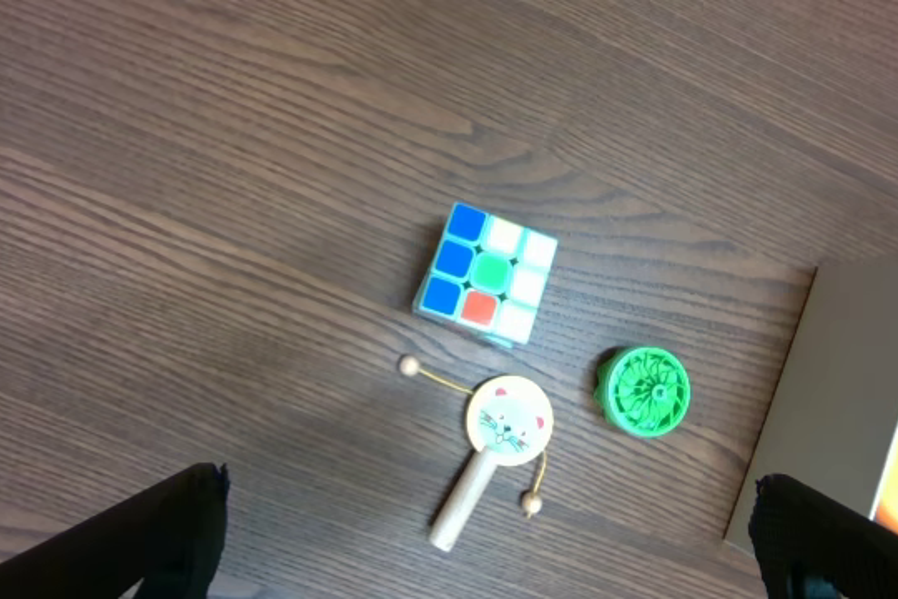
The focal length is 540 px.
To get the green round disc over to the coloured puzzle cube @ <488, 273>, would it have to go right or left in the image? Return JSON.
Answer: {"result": "left"}
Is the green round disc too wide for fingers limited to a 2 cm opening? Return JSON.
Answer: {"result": true}
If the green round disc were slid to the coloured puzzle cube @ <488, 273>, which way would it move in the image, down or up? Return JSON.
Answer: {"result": "up"}
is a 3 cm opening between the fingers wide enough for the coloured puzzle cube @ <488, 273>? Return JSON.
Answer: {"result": false}
